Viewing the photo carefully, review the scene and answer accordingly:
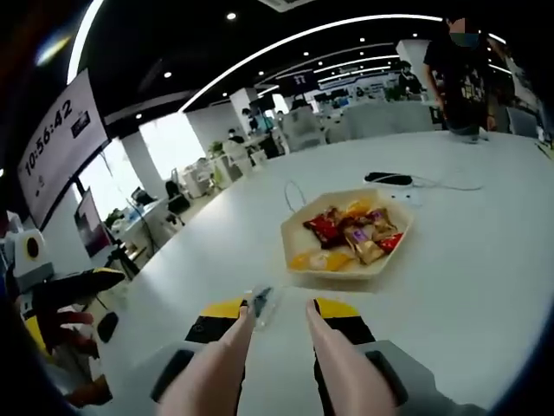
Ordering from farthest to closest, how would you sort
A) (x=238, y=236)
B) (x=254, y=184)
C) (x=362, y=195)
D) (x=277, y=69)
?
1. (x=277, y=69)
2. (x=254, y=184)
3. (x=238, y=236)
4. (x=362, y=195)

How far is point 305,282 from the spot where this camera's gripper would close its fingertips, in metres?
0.12

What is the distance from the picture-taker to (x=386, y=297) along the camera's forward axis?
0.17 metres

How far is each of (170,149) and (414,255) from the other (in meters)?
5.61

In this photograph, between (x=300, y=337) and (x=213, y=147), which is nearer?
(x=300, y=337)

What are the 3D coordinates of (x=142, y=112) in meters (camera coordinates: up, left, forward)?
(2.610, 3.499, 3.103)

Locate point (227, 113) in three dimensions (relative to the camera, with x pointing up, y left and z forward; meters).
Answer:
(3.684, 1.938, 5.759)

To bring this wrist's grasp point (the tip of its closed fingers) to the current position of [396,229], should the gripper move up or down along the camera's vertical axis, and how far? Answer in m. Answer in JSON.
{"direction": "up", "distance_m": 0.036}

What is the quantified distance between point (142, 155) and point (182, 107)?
1865mm

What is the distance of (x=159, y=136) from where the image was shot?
13.081ft

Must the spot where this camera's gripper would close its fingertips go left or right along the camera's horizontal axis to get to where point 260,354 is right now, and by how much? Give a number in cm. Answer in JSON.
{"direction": "left", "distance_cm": 3.5}

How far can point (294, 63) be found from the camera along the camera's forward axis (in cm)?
419.6

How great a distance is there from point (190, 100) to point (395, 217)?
5637 millimetres

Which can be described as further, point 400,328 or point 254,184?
point 254,184

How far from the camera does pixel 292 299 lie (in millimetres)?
223

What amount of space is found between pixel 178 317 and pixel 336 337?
306 mm

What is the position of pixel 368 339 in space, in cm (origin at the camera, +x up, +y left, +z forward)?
(-5.4, -3.8, 5.9)

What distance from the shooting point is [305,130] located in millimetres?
1946

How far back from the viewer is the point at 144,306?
0.30 metres

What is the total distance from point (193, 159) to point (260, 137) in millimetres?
2476

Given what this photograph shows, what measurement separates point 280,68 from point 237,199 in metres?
5.81

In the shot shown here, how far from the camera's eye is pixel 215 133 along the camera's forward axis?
5.43 metres

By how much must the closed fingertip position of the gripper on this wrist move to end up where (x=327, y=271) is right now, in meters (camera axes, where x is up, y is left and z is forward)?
(-0.010, -0.044, 0.075)

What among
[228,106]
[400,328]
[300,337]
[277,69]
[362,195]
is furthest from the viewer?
[228,106]

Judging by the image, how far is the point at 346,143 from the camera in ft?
2.57

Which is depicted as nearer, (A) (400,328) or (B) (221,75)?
(A) (400,328)

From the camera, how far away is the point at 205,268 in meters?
0.35
